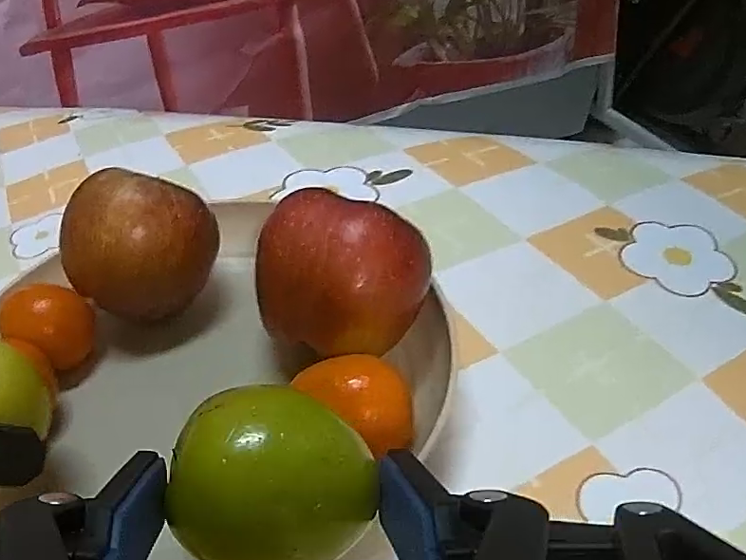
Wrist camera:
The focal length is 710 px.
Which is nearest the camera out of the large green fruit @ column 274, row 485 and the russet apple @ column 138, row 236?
The large green fruit
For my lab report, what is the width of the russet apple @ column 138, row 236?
Approximately 6.3 centimeters
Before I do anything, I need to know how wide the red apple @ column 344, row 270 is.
Approximately 6.0 centimeters
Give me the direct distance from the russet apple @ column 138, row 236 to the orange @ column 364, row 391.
Approximately 10.8 centimeters
